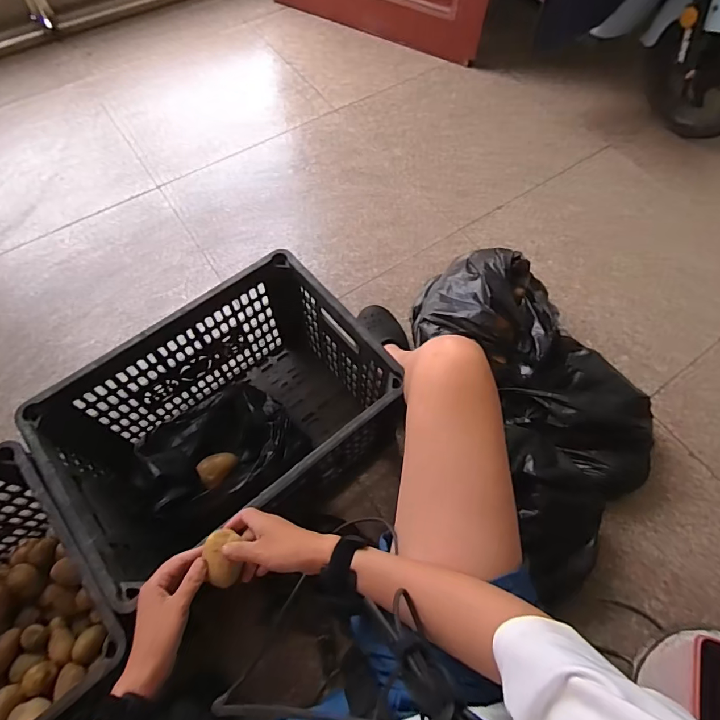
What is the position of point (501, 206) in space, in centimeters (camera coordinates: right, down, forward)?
(38.2, -41.4, 119.8)

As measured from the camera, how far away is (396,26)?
149.2 centimetres

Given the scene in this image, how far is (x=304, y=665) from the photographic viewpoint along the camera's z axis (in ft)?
2.378

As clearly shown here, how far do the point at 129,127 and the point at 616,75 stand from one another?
4.811ft

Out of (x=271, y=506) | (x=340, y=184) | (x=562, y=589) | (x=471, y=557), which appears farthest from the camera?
(x=340, y=184)

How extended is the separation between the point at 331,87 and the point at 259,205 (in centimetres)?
53.7

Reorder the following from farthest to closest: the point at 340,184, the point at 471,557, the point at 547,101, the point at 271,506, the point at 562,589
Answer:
the point at 547,101 → the point at 340,184 → the point at 562,589 → the point at 271,506 → the point at 471,557

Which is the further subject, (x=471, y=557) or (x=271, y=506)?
(x=271, y=506)

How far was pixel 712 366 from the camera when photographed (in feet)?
3.295

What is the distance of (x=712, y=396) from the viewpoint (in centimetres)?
97.6

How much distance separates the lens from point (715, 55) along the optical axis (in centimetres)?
116.8

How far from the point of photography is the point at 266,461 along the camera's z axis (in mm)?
753

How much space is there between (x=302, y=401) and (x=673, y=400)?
2.632 ft

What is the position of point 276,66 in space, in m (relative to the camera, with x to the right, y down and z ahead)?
(-0.274, -0.962, 1.452)

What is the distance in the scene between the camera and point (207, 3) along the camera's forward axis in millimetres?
1541

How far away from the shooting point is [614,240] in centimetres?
116.6

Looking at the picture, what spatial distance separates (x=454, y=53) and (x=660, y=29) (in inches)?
22.61

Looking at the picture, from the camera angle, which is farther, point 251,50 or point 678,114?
point 251,50

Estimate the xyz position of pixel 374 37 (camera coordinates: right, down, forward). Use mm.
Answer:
(49, -1120, 1540)

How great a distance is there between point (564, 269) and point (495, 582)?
2.961 feet

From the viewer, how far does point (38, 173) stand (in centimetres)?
120.5

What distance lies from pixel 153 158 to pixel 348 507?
3.562 feet

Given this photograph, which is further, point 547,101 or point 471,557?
point 547,101
